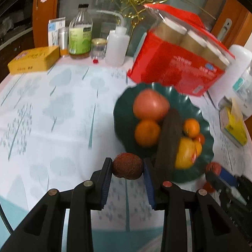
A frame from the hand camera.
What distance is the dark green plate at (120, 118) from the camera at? Estimated at 0.212 metres.
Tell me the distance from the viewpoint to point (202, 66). Close to 0.236 metres.
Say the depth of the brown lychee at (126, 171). Looks like 0.108 metres.
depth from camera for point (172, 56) Roughly 0.217 metres from the viewpoint.
